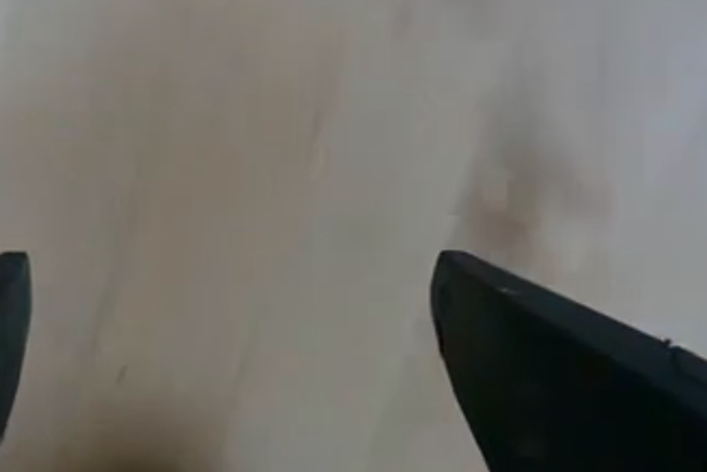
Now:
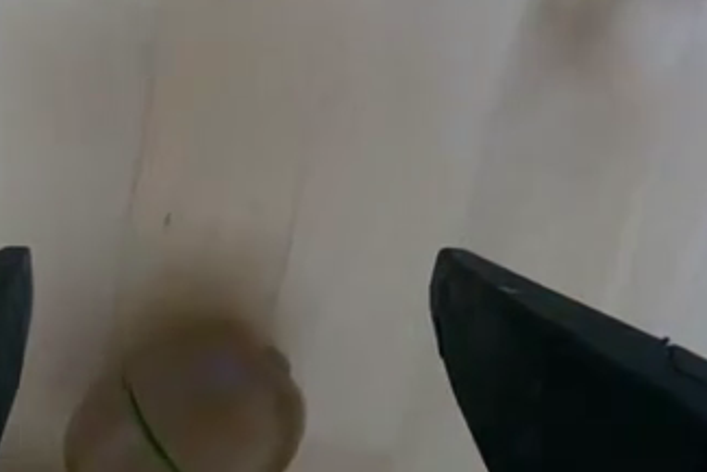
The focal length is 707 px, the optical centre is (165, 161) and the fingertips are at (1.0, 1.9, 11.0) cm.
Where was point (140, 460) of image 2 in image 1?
out of view
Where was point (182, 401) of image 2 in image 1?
out of view
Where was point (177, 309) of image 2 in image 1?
[122, 466]
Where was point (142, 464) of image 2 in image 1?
out of view
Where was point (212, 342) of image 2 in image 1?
out of view
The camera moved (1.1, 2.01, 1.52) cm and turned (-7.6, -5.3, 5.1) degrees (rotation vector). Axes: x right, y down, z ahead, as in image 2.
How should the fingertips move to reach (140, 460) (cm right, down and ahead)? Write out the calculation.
In image 1: out of view, so can't triangulate
Depth ≈ 18.3 cm
Right of the camera = (x − centre x) × depth / focal length = (140 − 165) × 18.3 / 707 = -0.6 cm
Down from the camera = (y − centre y) × depth / focal length = (460 − 161) × 18.3 / 707 = 7.7 cm
From the fingertips = (right, down, depth) − fingertips = (-0.6, 7.7, 18.3) − (1.0, 1.9, 11.0) = (-1.6, 5.8, 7.3) cm
Between the fingers? no
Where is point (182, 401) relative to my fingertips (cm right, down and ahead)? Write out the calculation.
In image 1: out of view, so can't triangulate
Depth ≈ 18.2 cm
Right of the camera = (x − centre x) × depth / focal length = (182 − 165) × 18.2 / 707 = 0.4 cm
Down from the camera = (y − centre y) × depth / focal length = (401 − 161) × 18.2 / 707 = 6.2 cm
From the fingertips = (right, down, depth) − fingertips = (0.4, 6.2, 18.2) − (1.0, 1.9, 11.0) = (-0.6, 4.3, 7.2) cm
Between the fingers? no
